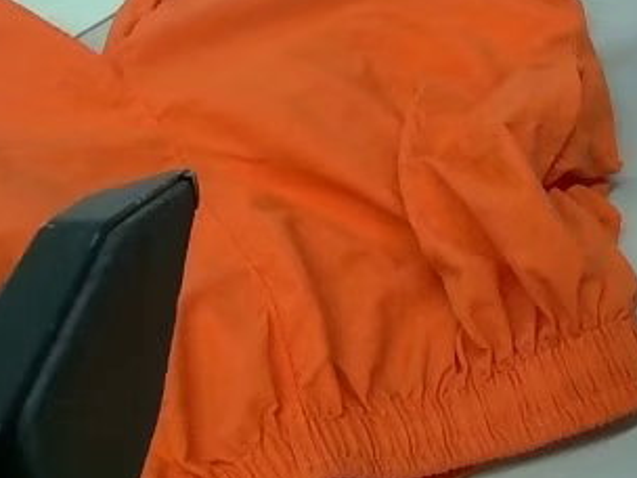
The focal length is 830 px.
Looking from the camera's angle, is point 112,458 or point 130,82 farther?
point 130,82

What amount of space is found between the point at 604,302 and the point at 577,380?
0.030 metres

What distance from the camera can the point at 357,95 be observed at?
0.361 meters

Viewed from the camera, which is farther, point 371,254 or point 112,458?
point 371,254

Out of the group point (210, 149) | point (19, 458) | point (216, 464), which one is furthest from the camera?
point (210, 149)

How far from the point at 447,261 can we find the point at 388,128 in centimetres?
8.2

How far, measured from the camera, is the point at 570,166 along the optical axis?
315 mm

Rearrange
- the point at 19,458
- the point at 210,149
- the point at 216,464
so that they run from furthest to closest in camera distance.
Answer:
the point at 210,149 → the point at 216,464 → the point at 19,458

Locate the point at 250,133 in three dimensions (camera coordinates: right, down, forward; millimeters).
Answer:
(-29, -46, 356)

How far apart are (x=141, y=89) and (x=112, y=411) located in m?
0.326

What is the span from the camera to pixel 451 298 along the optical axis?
10.95 inches

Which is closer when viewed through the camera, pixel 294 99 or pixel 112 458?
pixel 112 458

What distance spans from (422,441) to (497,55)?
0.209 metres

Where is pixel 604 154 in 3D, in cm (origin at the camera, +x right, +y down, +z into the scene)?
(11.4, -3.4, 32.2)

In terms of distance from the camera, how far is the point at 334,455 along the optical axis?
0.797 feet

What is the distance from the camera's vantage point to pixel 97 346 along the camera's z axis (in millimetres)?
75

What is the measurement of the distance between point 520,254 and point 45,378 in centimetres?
22.8

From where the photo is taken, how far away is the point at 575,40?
0.387 metres

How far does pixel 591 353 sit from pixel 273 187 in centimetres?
14.0

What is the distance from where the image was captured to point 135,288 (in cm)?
8.4

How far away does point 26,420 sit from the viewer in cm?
6.5

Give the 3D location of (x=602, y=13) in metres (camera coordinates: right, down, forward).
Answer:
(0.156, -0.125, 0.437)

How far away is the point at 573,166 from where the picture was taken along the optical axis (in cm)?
31.6
